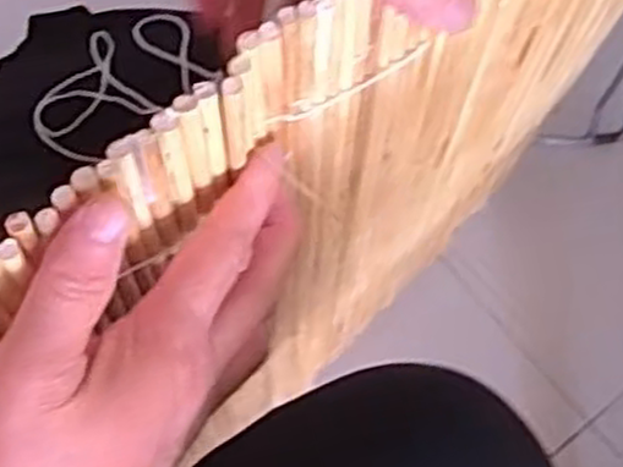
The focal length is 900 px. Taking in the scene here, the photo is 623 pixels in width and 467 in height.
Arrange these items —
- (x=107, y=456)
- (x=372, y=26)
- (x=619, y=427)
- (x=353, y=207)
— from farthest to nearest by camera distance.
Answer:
1. (x=619, y=427)
2. (x=353, y=207)
3. (x=372, y=26)
4. (x=107, y=456)

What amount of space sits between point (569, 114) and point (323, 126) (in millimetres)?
520

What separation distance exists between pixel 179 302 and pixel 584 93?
1.999 ft

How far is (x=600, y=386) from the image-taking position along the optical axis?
74.0cm

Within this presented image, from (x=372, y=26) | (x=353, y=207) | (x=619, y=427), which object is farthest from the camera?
(x=619, y=427)

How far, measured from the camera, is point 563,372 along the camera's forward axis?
2.433 feet

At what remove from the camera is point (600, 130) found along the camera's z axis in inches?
31.40

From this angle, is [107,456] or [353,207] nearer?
[107,456]

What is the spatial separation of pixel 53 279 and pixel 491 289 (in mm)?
559

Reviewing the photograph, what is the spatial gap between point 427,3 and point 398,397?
126 mm

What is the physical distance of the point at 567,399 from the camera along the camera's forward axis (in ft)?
2.405

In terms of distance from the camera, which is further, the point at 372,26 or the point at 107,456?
the point at 372,26

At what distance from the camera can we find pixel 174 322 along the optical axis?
276 mm

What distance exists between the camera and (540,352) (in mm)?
746

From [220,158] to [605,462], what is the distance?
0.532 m

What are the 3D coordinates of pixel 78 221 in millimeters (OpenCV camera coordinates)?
(-65, -3, 251)

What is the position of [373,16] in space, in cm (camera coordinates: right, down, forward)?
(2.1, -7.1, 30.9)

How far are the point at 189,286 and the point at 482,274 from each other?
0.512 meters

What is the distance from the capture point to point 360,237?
1.606 ft

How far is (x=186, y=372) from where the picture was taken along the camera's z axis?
27.6cm

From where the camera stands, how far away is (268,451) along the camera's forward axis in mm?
302

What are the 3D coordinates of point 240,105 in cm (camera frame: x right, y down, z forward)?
(-2.1, -3.8, 27.4)
